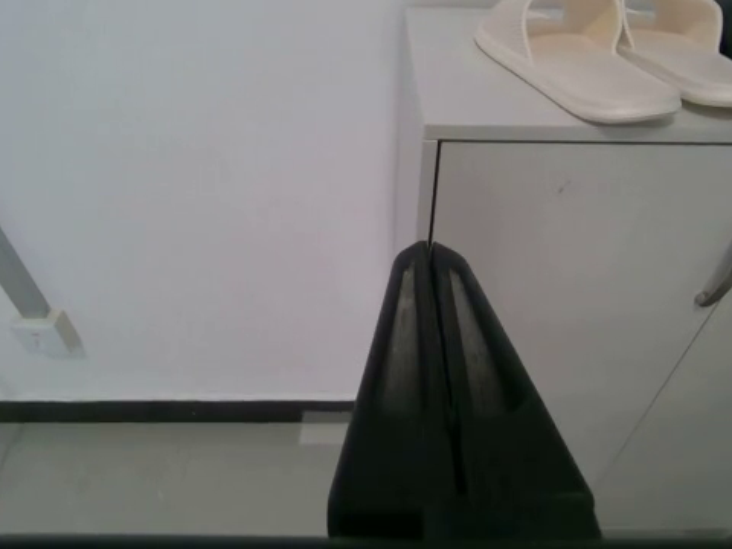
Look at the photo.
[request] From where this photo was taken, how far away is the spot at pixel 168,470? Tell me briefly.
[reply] It's 74.9 cm away.
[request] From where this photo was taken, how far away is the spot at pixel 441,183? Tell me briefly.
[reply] It's 27.3 cm away.
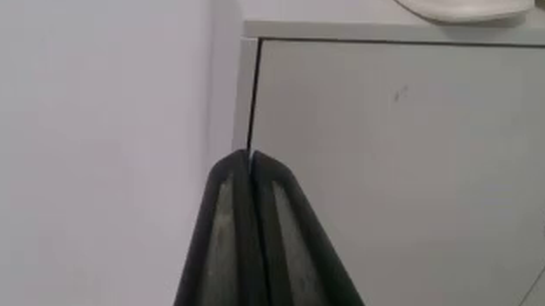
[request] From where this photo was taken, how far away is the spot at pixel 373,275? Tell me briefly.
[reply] It's 38.5 cm away.
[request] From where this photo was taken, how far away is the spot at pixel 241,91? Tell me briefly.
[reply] It's 28.0 cm away.
